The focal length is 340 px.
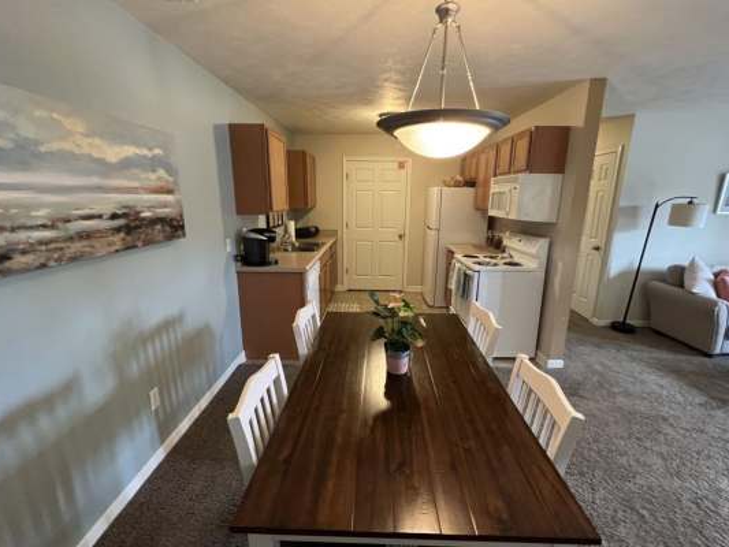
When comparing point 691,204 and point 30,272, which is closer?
point 30,272

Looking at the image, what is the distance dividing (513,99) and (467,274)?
169cm

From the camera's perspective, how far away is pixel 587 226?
167 inches

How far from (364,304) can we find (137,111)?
11.7 feet

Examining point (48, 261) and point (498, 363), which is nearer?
point (48, 261)

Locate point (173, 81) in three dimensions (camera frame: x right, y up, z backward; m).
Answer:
(-1.18, 1.19, -2.11)

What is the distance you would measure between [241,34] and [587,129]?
2.53 metres

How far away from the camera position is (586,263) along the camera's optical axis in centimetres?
427

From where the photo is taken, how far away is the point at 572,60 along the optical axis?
216 centimetres

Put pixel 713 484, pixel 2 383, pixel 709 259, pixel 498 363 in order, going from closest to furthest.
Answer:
1. pixel 2 383
2. pixel 713 484
3. pixel 498 363
4. pixel 709 259

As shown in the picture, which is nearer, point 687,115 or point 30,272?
point 30,272

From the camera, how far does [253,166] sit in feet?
9.36

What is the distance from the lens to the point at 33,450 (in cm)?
127

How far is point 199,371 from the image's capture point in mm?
2448

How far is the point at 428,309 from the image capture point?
469cm

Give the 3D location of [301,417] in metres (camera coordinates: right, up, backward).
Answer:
(-0.22, -0.52, -1.21)

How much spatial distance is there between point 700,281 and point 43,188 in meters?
5.13

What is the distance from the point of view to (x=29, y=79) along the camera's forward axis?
4.13 feet

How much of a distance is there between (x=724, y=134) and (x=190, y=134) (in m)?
5.35

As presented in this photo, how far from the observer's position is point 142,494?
1776 millimetres

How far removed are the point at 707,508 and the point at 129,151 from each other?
11.1 ft

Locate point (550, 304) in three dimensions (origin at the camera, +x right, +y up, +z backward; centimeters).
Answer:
(170, -28, -302)

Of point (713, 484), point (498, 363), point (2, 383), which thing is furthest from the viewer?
point (498, 363)
